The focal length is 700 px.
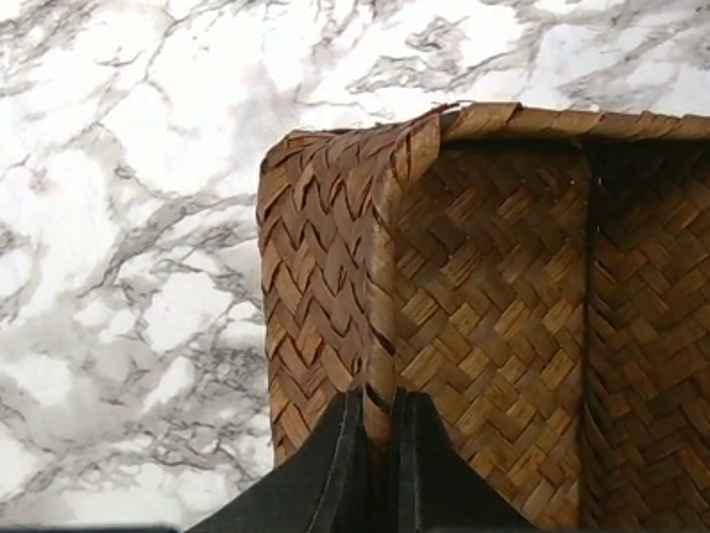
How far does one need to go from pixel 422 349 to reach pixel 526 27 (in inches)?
9.16

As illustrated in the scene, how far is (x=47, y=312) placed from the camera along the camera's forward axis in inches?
17.60

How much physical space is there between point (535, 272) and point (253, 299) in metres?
0.211

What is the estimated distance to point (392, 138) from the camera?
0.126m

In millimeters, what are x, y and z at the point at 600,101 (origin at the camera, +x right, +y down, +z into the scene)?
(127, -85, 358)

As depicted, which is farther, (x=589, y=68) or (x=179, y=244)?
(x=179, y=244)

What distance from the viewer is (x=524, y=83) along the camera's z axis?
0.372 meters

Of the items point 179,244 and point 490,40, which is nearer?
point 490,40

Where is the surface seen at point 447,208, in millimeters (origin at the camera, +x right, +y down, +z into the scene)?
(29, -18, 218)

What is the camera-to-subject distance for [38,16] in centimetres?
48.3

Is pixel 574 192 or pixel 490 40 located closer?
pixel 574 192

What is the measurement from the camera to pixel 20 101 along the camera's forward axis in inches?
18.80

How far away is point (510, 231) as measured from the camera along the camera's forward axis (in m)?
0.225

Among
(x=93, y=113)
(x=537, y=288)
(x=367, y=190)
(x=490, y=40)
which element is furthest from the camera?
(x=93, y=113)

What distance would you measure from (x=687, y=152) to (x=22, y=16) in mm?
447

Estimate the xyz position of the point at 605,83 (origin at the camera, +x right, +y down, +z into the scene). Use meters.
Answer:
(0.129, -0.095, 0.359)

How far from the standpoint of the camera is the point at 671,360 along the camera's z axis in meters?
0.197

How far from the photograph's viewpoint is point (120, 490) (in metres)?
0.413

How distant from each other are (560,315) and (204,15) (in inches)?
12.31

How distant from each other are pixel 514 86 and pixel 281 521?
0.333m

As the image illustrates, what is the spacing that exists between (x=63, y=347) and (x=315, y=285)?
330 millimetres

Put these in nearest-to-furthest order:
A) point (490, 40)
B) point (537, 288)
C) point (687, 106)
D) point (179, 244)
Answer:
point (537, 288) → point (687, 106) → point (490, 40) → point (179, 244)

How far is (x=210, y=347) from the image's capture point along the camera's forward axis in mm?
408
